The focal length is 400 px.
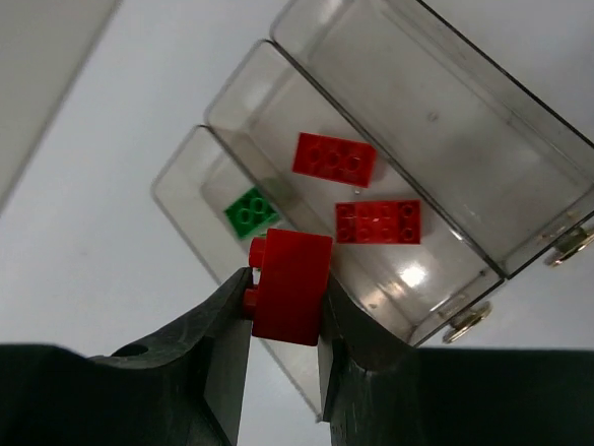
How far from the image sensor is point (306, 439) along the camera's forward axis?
0.349 m

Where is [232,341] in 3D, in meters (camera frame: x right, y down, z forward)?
(-0.017, 0.031, 0.102)

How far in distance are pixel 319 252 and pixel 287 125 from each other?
0.782ft

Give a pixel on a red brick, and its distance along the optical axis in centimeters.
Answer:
(292, 283), 12.5 centimeters

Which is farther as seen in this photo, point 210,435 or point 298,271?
point 298,271

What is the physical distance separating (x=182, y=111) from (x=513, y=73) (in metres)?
0.289

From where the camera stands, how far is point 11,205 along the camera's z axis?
52.5cm

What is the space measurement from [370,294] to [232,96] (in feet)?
0.627

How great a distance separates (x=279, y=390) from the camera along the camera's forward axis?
35.9 cm

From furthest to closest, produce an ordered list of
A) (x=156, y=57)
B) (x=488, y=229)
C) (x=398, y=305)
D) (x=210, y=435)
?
1. (x=156, y=57)
2. (x=398, y=305)
3. (x=488, y=229)
4. (x=210, y=435)

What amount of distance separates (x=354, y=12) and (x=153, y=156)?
23.8cm

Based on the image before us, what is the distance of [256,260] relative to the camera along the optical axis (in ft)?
0.430

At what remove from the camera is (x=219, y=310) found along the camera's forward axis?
0.100m

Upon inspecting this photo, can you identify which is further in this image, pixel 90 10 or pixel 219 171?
pixel 90 10

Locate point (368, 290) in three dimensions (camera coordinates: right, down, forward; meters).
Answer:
(0.057, 0.054, 0.320)

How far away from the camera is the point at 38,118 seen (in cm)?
46.9

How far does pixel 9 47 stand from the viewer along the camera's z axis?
39.0cm

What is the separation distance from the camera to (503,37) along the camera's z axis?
0.273 metres
